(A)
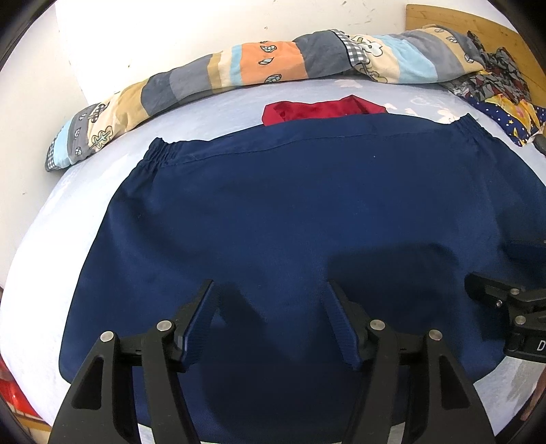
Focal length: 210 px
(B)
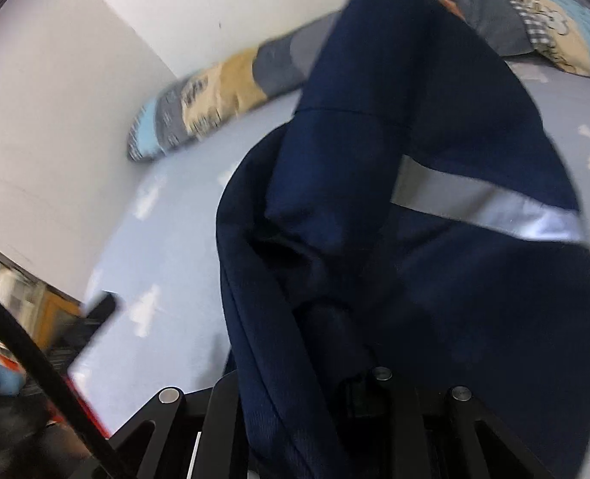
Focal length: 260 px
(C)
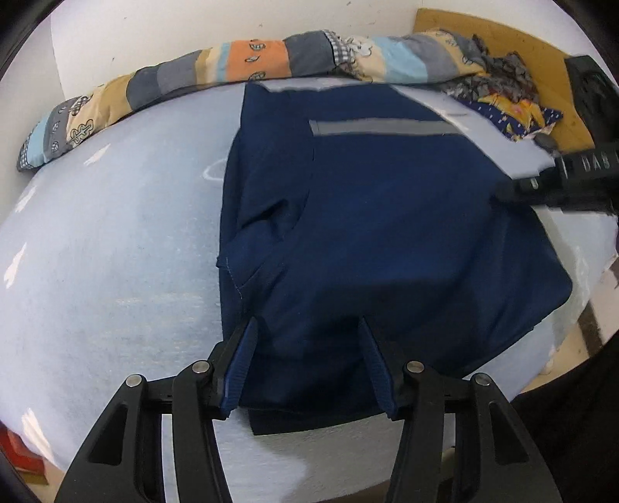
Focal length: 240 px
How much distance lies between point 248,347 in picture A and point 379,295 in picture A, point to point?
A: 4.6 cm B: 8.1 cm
B
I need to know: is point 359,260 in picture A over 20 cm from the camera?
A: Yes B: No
B
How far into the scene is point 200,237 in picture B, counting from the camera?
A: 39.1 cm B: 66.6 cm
A
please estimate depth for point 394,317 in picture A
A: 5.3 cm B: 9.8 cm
B
